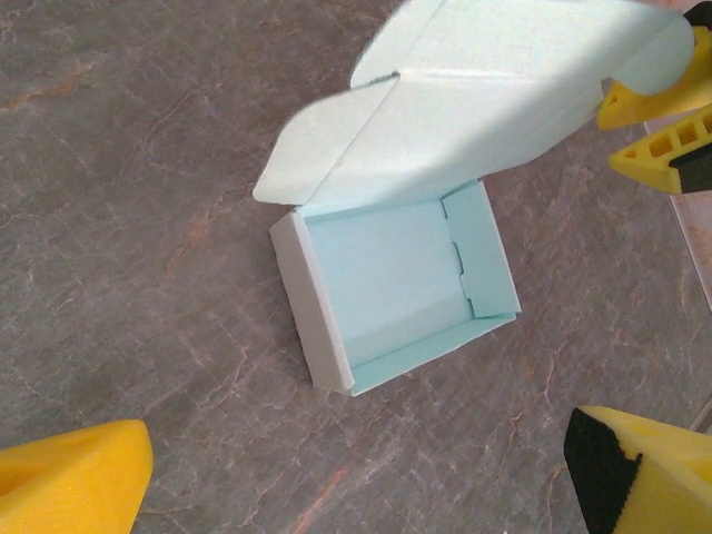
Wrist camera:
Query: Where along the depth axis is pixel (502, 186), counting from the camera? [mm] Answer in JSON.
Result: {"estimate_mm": 387}
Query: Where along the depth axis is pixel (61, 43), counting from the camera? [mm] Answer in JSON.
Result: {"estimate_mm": 228}
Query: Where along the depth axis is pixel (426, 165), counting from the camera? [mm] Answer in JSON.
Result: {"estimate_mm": 243}
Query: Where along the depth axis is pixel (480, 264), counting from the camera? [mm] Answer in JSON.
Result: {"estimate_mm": 325}
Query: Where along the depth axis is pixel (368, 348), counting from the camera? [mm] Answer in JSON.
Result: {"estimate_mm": 291}
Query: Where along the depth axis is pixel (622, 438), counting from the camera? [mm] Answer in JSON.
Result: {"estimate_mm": 73}
